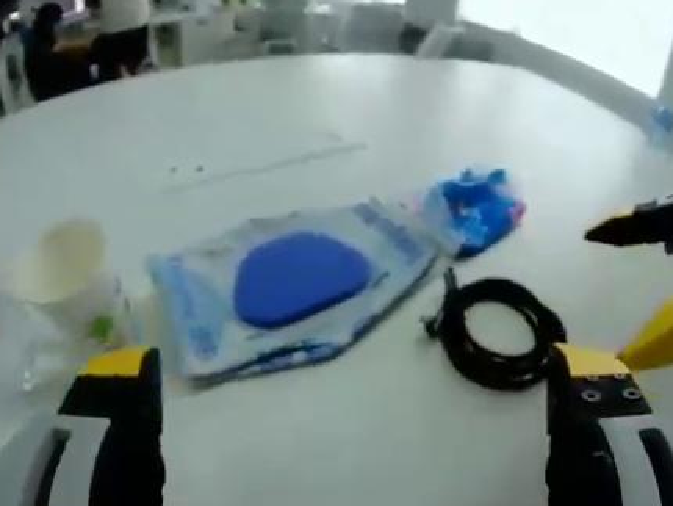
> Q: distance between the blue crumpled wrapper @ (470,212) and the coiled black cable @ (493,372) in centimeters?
Straight line: 17.9cm.
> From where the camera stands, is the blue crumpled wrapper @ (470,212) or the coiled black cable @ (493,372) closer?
The coiled black cable.
